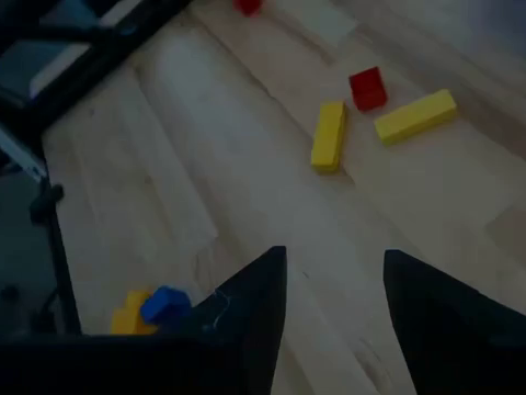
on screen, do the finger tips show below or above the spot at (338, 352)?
Above.
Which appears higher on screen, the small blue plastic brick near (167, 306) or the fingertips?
The fingertips.
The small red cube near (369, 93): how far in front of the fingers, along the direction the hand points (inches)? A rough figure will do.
10
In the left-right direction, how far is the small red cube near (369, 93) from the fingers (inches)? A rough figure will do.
right by 2
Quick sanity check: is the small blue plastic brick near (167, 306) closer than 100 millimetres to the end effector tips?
No.
